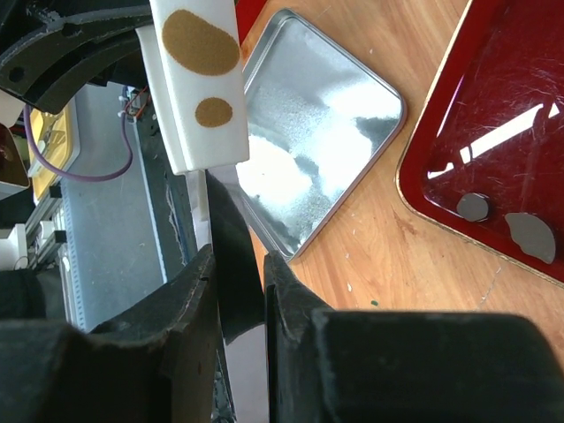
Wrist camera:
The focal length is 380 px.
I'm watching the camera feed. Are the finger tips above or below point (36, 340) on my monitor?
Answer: above
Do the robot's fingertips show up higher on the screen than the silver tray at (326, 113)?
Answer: no
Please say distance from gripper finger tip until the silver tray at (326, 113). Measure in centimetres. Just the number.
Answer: 22.2
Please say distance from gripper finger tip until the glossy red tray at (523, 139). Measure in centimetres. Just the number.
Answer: 19.3
